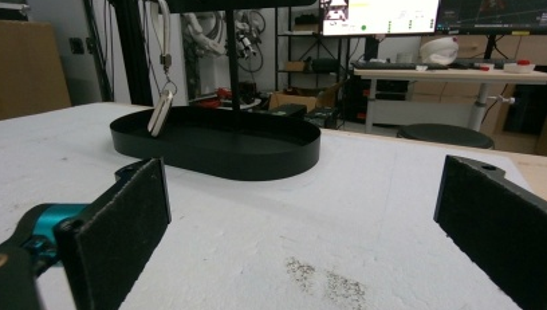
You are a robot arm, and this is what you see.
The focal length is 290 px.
Measured from the camera, the closer of point [398, 259] and point [50, 114] is point [398, 259].
Comparing point [377, 214] and point [483, 250], the smaller distance from the camera belongs to point [483, 250].
The direct distance between point [483, 250] and point [494, 15] works out to 1.85 meters.
Measured from the camera, point [494, 15] is 1.44 meters away.
In terms of distance to the camera, between point [353, 199] and point [169, 228] the larger belongs to point [353, 199].
As the crow flies, point [377, 214] to point [50, 114] is 0.64 meters.
